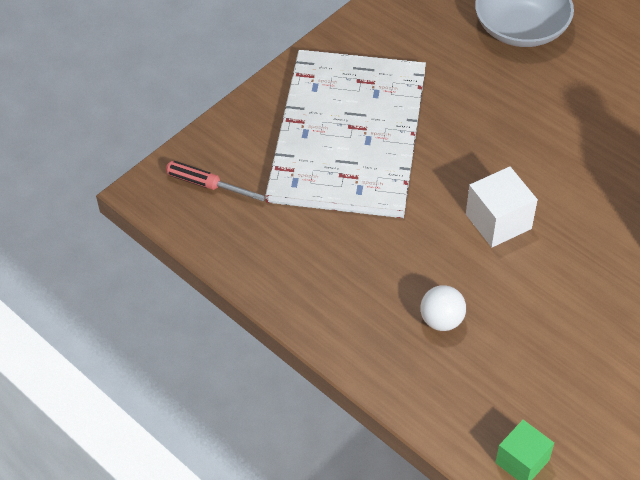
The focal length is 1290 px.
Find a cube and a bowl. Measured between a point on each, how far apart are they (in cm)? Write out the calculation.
Cube: pixel (501, 206), depth ≈ 116.0 cm
Bowl: pixel (525, 20), depth ≈ 135.7 cm
Difference across the image ≈ 20.8 cm
Depth difference = 135.7 - 116.0 = 19.7 cm
Distance = sqrt(difference across the image^2 + depth difference^2) = sqrt(20.8^2 + 19.7^2) = 28.6 cm
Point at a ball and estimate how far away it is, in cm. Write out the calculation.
Position in the image: (443, 308)
Opposite edges: (443, 285), (443, 330)
Span in the image = 330 - 285 = 45 px
True span ≈ 3.9 cm
Distance = focal length * true span / span in the image = 1290 * 3.9 / 45 = 111.8 cm
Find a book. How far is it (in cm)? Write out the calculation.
Position in the image: (348, 134)
Opposite edges: (282, 123), (414, 142)
Span in the image = sqrt((414 - 282)^2 + (142 - 123)^2) = 133 px
True span ≈ 13.2 cm
Distance = focal length * true span / span in the image = 1290 * 13.2 / 133 = 128.0 cm
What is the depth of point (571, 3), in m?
1.34
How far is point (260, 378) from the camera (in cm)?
206.0
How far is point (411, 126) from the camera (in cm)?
126.2
